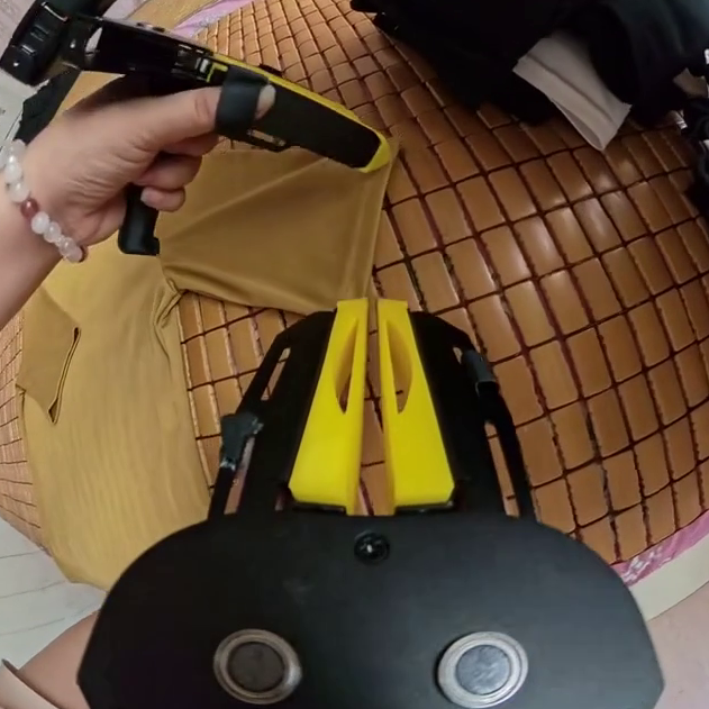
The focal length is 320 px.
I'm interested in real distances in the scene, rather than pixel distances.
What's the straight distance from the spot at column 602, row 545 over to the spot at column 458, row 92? 35.7 cm.
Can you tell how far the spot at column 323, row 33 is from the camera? 26.5 cm.
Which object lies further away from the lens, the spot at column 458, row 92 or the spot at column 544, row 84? The spot at column 458, row 92.
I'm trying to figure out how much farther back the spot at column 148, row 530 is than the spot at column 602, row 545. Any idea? 10.9 cm.
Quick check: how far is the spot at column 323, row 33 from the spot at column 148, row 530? 61.3 cm.
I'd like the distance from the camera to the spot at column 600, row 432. 16.7 cm.
